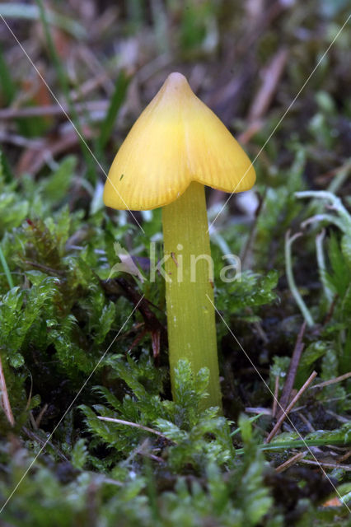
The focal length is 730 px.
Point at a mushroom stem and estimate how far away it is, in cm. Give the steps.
Position in the image: (190, 287)
Opposite edges: (190, 184), (205, 406)
Apparent span = √((205 − 190)² + (406 − 184)²) = 223 px
True span ≈ 4.1 cm
Distance = focal length × true span ÷ apparent span = 730 × 4.1 ÷ 223 = 13.4 cm
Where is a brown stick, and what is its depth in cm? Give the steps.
Position in the image: (292, 371)
Opposite edges: (278, 418), (305, 322)
Apparent span = √((305 − 278)² + (418 − 322)²) = 100 px
True span ≈ 2.0 cm
Distance = focal length × true span ÷ apparent span = 730 × 2.0 ÷ 100 = 14.6 cm
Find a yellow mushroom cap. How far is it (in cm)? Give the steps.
Position in the image: (175, 152)
Opposite edges: (105, 184), (226, 129)
Apparent span = √((226 − 105)² + (184 − 129)²) = 133 px
True span ≈ 2.2 cm
Distance = focal length × true span ÷ apparent span = 730 × 2.2 ÷ 133 = 12.1 cm
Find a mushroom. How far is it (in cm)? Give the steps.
Position in the image: (178, 187)
Opposite edges: (170, 73), (205, 404)
Apparent span = √((205 − 170)² + (404 − 73)²) = 333 px
True span ≈ 5.7 cm
Distance = focal length × true span ÷ apparent span = 730 × 5.7 ÷ 333 = 12.5 cm
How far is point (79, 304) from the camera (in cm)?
14.9
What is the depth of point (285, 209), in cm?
19.3
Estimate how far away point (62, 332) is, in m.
0.138
